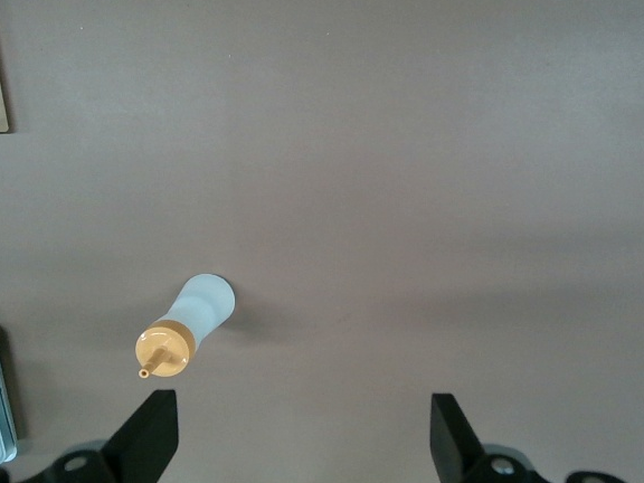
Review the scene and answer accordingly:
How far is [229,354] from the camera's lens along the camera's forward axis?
59.2 centimetres

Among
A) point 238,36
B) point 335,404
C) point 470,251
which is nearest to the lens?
point 238,36

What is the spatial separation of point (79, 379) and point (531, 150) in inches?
26.52

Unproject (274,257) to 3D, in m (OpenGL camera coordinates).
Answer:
(-0.061, -0.021, -0.561)

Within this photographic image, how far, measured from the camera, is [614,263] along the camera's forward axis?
54.5 cm

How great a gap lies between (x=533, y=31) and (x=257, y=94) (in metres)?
0.33

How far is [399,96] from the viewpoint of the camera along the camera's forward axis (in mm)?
515

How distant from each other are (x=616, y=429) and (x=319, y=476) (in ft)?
1.41

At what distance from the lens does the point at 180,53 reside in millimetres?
516

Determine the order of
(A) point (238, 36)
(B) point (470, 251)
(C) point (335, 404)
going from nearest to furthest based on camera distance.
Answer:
(A) point (238, 36), (B) point (470, 251), (C) point (335, 404)

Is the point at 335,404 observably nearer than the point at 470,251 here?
No

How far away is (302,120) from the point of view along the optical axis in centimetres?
52.5

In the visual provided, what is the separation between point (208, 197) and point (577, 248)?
47.6cm

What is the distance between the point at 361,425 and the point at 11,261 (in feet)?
1.71

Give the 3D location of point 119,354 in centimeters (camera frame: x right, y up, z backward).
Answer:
(-27.8, -15.6, -59.8)

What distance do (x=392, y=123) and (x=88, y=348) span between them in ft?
1.65

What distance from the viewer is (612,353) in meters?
0.57

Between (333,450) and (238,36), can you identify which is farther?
(333,450)

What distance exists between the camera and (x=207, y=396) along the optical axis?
606 millimetres

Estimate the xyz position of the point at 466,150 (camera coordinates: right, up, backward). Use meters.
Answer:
(0.178, 0.112, -0.525)

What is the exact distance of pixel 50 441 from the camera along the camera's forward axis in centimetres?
62.9

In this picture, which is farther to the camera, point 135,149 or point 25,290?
point 25,290

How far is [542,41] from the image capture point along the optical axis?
49.6 centimetres
